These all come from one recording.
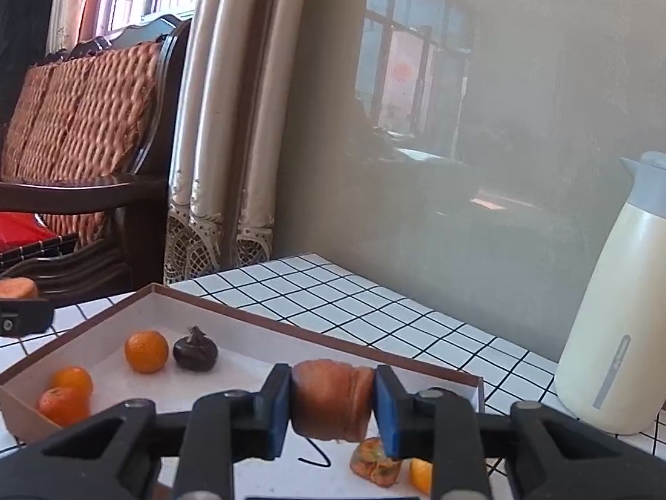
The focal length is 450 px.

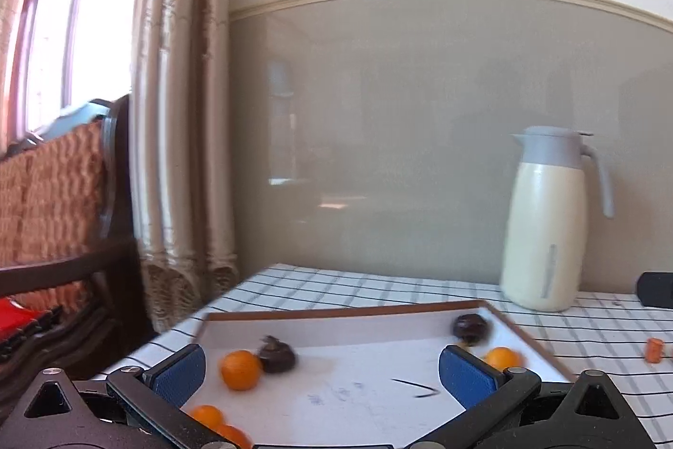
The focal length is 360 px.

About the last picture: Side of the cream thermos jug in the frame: right.
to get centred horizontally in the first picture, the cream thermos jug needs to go left.
